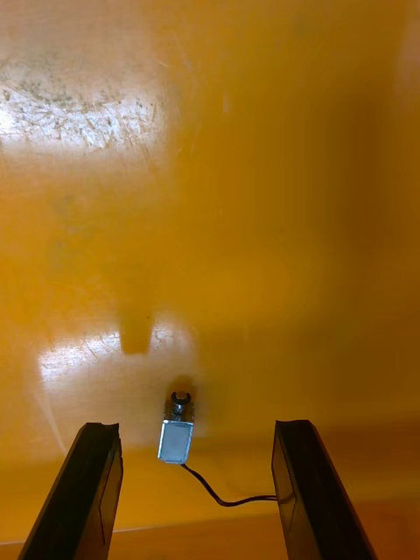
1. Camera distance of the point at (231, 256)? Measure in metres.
0.103m.
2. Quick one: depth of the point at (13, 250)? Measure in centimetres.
10.0cm.
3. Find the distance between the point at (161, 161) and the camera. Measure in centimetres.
9.1cm.
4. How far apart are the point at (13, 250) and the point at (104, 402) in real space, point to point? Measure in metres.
0.063m.
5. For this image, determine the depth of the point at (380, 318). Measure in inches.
4.5in.
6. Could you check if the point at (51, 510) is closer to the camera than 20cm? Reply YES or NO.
YES.
